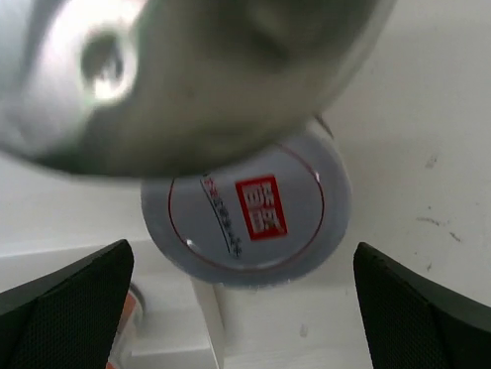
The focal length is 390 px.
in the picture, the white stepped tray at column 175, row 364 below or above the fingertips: below
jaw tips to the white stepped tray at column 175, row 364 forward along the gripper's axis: 0.005 metres
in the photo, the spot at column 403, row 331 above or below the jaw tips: below
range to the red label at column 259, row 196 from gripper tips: 0.045 metres
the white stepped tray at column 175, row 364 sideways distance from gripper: 0.053 metres left
